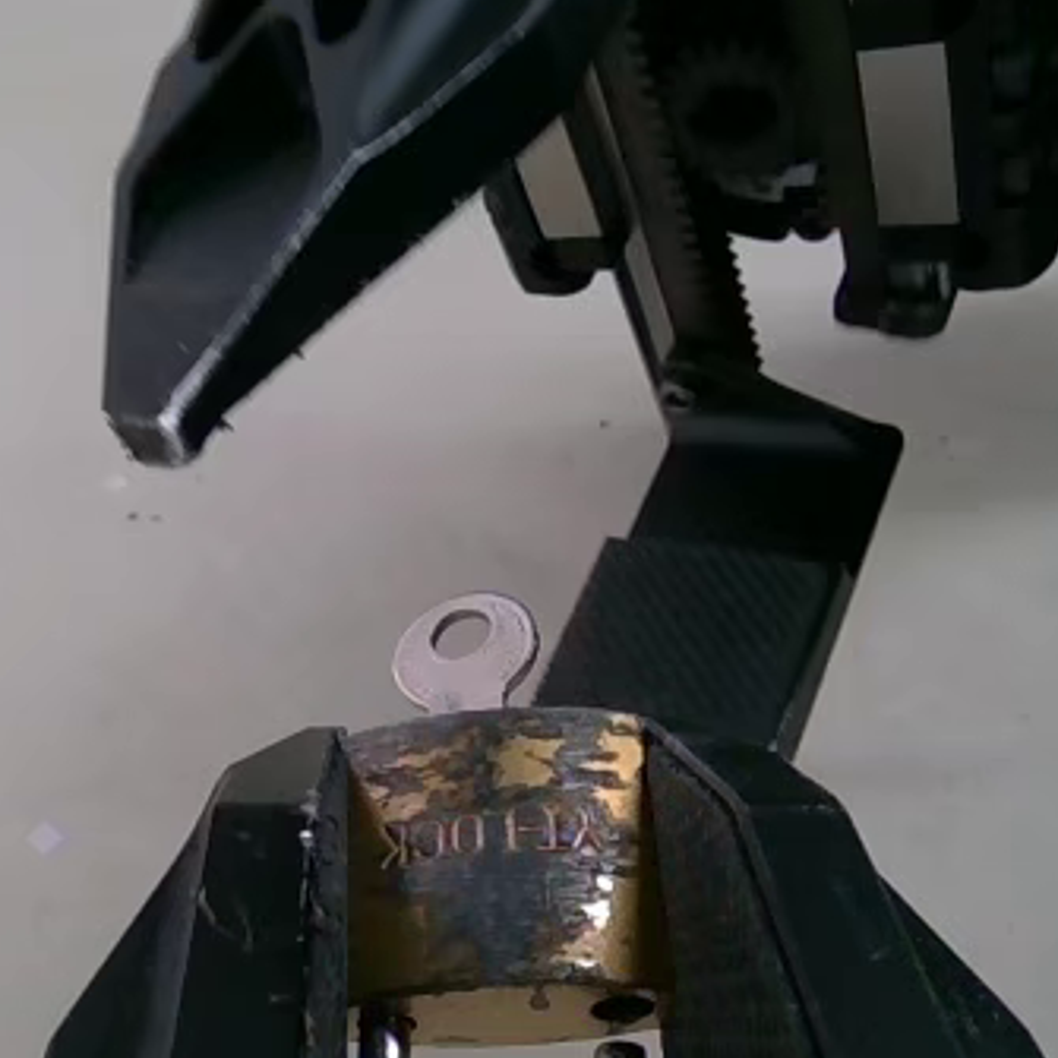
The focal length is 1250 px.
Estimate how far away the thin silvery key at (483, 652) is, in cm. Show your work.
Physical size ~ 1.3 cm
Edge pixels: (396, 652), (535, 652)
Size in the image = 535 - 396 = 139 px
Distance = focal length * physical size / size in the image = 1250 * 1.3 / 139 = 11.7 cm
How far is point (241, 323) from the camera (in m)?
0.069
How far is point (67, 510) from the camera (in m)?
0.261
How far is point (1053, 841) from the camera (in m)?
0.201
